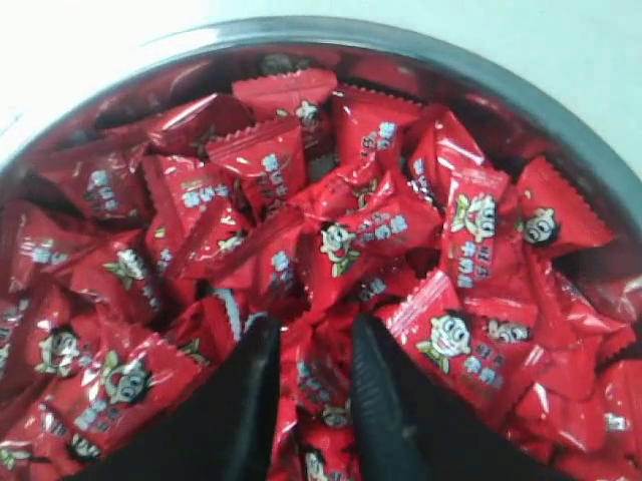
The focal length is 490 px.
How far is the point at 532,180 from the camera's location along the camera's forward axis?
0.475 ft

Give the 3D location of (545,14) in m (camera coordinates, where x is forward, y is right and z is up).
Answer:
(0.177, 0.080, 0.073)

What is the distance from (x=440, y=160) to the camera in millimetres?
150

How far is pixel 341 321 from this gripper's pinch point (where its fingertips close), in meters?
0.028

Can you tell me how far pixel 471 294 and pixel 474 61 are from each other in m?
0.066

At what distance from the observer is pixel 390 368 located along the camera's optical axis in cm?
9.0

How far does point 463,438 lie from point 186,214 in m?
0.106

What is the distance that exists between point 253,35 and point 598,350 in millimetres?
137

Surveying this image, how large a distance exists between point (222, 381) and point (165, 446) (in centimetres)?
2.0

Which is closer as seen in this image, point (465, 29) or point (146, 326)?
point (146, 326)

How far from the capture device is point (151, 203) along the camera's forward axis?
16.0 cm

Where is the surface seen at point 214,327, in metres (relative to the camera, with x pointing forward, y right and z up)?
(0.165, -0.035, -0.036)

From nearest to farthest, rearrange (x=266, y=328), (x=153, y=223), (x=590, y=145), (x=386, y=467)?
1. (x=386, y=467)
2. (x=266, y=328)
3. (x=590, y=145)
4. (x=153, y=223)

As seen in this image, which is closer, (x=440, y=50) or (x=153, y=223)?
(x=440, y=50)

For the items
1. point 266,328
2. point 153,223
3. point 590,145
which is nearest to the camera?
point 266,328

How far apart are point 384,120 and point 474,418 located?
0.098 m

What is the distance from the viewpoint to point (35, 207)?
0.153m

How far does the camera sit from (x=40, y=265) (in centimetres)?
15.3

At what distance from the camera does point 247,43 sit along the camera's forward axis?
0.144 meters

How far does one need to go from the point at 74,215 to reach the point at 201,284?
0.150 feet

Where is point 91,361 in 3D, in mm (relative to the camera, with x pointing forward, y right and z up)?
(144, -66, -41)

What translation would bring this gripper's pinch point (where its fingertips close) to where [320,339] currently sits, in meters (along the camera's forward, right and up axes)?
(0.020, 0.001, -0.002)

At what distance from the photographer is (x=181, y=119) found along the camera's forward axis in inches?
5.97

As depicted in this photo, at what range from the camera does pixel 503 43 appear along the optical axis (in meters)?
0.176

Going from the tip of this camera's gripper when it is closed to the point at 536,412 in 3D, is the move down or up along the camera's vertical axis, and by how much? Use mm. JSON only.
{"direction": "down", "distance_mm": 22}

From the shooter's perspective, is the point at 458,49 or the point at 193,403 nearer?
the point at 193,403

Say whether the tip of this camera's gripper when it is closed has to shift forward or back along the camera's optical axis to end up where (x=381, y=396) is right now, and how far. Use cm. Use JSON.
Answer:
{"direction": "back", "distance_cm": 3.7}
